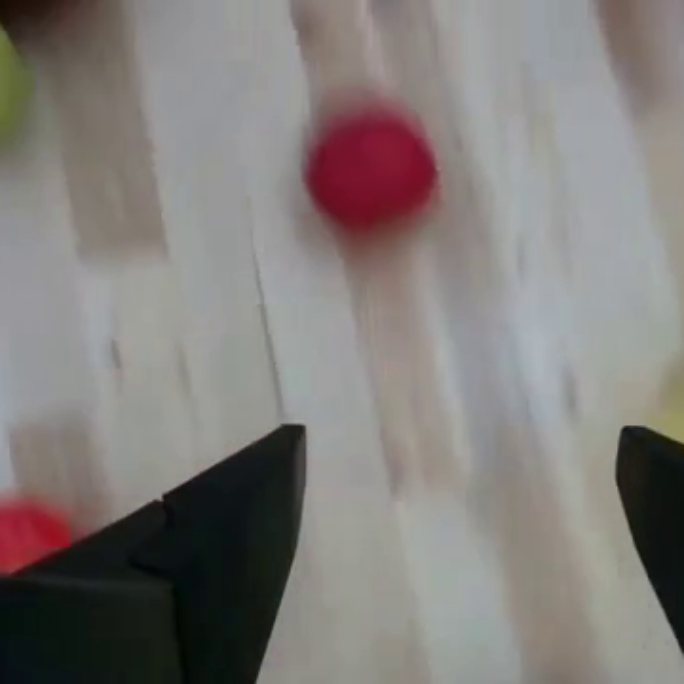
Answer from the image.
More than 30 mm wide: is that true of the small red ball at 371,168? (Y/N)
Y

